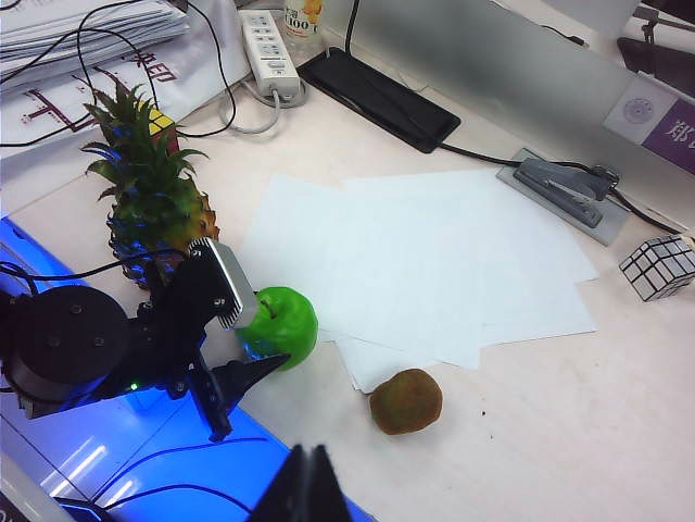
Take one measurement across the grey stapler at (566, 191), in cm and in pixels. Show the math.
Real size: about 11.7 cm
Opposite edges: (514, 173), (595, 201)
Size in pixels = sqrt((595 - 514)^2 + (201 - 173)^2) = 86 px
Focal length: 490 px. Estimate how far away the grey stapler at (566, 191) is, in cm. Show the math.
Distance = focal length * real size / size in pixels = 490 * 11.7 / 86 = 66.7 cm
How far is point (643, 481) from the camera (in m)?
0.50
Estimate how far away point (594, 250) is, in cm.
67.9
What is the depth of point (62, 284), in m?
0.53
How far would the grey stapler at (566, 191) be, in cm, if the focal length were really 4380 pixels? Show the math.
Distance = focal length * real size / size in pixels = 4380 * 11.7 / 86 = 595.9 cm
